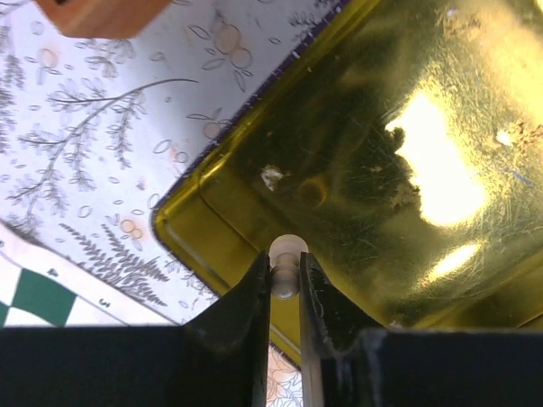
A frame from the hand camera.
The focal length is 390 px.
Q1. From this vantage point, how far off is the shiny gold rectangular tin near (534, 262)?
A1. The distance from the camera to the shiny gold rectangular tin near (534, 262) is 17.9 cm.

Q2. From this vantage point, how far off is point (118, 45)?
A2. The distance from the camera to point (118, 45) is 18.7 cm.

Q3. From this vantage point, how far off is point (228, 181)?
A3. The distance from the camera to point (228, 181) is 19.6 cm.

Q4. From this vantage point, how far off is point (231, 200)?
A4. The distance from the camera to point (231, 200) is 19.9 cm.

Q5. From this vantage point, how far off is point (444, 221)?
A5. The distance from the camera to point (444, 221) is 18.1 cm.

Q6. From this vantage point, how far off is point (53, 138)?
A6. The distance from the camera to point (53, 138) is 21.3 cm.

